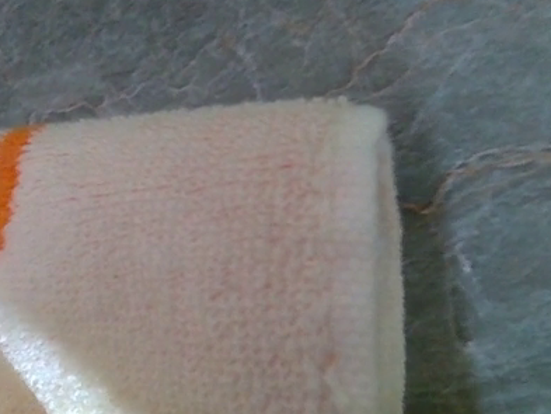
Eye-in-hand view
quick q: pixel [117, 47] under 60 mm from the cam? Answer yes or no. no
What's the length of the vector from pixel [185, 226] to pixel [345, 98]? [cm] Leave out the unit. 3.5
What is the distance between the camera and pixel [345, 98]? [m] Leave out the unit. 0.093
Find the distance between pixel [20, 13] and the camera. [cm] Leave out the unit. 10.1
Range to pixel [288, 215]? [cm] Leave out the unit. 7.5
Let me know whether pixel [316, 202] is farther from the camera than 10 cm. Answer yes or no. no
